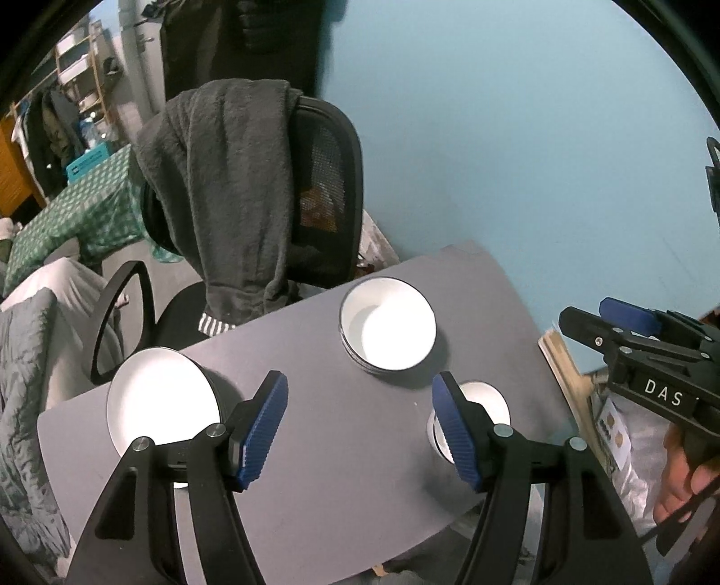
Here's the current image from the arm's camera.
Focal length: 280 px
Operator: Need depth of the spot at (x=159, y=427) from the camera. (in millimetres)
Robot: 264 mm.
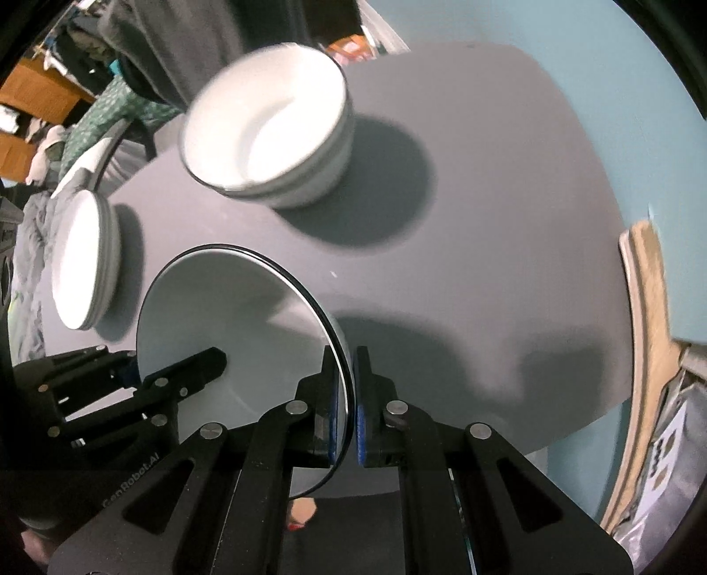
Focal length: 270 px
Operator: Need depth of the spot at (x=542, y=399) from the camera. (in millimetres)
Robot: 171 mm.
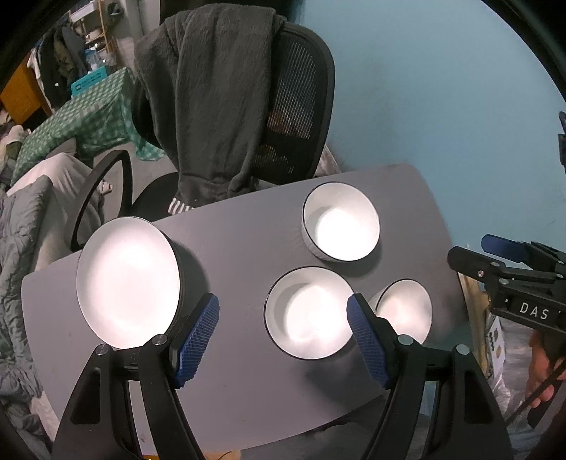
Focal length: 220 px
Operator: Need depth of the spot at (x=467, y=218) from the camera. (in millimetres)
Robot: 310 mm.
